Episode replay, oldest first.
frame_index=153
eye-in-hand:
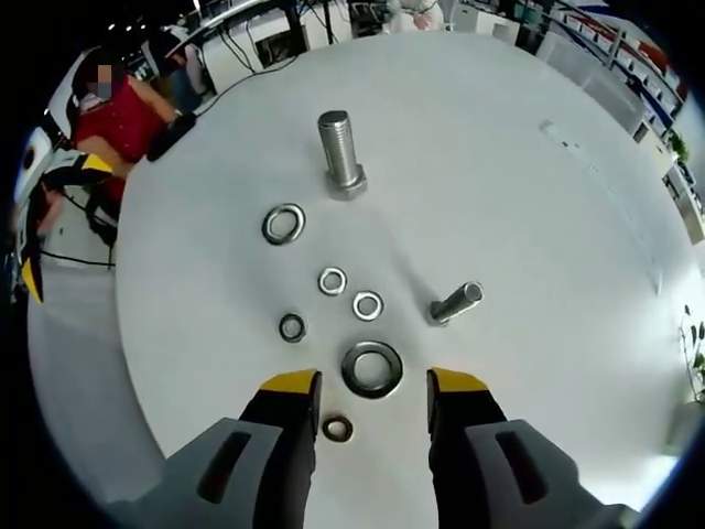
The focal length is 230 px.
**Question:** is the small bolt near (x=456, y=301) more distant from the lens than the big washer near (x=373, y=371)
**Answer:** Nope

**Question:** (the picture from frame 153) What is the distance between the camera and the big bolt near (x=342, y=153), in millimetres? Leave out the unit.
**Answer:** 134

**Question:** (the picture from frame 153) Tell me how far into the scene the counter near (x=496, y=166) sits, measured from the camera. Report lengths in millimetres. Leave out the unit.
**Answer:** 176

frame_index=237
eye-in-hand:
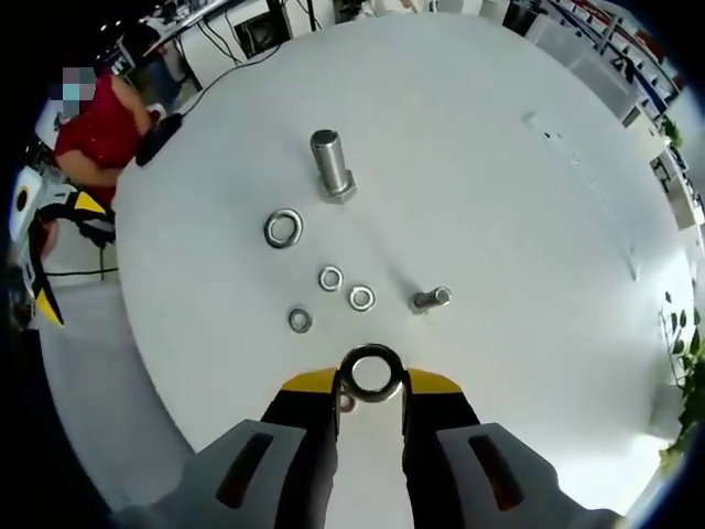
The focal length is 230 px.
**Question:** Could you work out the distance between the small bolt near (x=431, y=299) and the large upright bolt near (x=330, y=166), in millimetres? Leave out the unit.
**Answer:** 109

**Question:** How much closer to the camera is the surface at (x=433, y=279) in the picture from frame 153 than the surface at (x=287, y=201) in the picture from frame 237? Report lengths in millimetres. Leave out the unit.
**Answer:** 50

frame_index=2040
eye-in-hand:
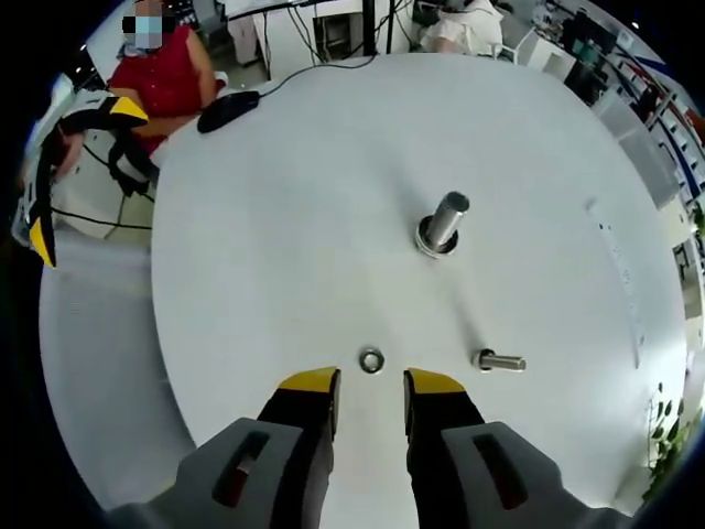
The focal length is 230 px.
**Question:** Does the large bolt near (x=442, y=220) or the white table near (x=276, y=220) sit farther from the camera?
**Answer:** white table

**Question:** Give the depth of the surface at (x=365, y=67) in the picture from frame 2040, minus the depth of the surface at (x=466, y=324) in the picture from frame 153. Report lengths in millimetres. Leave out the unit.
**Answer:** 165

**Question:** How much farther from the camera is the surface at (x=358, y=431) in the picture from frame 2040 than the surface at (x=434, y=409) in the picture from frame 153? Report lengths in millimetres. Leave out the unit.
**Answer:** 78

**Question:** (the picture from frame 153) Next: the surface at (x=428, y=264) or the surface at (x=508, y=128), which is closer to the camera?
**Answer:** surface at (x=428, y=264)

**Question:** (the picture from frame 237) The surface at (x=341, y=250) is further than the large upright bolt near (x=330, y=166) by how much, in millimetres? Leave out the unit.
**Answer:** 35

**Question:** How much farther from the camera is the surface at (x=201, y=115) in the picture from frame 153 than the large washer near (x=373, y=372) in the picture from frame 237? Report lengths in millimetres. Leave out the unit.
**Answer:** 109

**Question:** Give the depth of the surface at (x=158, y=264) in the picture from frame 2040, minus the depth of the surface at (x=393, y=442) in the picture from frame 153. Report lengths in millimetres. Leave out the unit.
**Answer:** 87

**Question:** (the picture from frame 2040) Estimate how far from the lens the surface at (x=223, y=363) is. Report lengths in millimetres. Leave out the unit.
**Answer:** 173

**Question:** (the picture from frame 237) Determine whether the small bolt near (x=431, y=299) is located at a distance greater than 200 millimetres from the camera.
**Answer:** Nope

